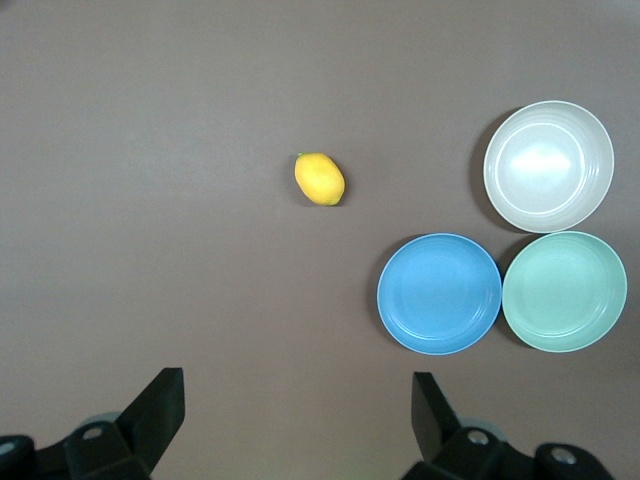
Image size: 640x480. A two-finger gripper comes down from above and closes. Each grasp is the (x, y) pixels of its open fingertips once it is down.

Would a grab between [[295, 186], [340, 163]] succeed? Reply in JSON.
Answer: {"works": true}

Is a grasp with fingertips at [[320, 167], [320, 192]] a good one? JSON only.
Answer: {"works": false, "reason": "too_narrow"}

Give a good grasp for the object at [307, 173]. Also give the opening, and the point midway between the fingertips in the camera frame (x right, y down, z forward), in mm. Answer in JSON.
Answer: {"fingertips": [[296, 193], [343, 165]], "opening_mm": 82, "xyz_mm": [-5, -97, 583]}

